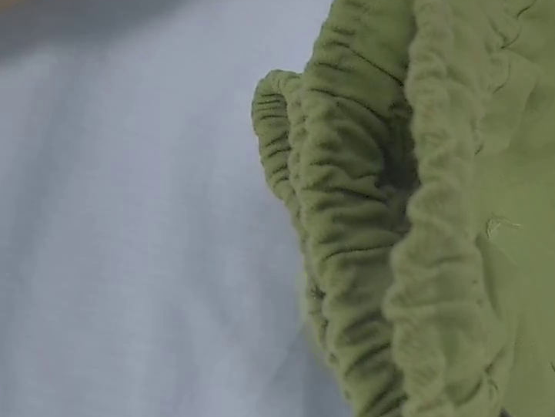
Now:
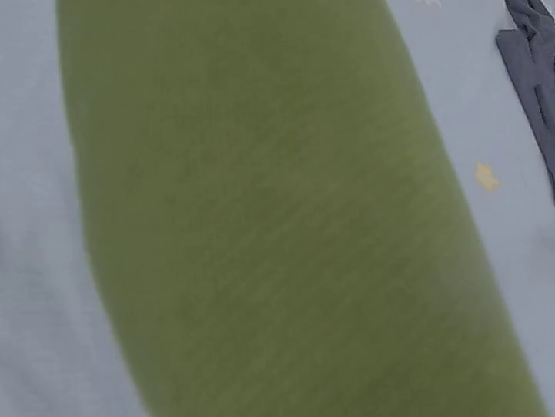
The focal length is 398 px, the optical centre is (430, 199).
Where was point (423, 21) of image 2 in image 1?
out of view
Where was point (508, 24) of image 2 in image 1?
out of view
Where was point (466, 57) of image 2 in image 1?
out of view
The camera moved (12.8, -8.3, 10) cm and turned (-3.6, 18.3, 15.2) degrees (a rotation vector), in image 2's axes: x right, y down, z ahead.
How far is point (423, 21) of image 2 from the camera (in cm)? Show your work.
In image 1: out of view, so can't triangulate
Depth ≈ 44.1 cm
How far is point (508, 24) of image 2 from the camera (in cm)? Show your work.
In image 1: out of view, so can't triangulate
Depth ≈ 63.0 cm
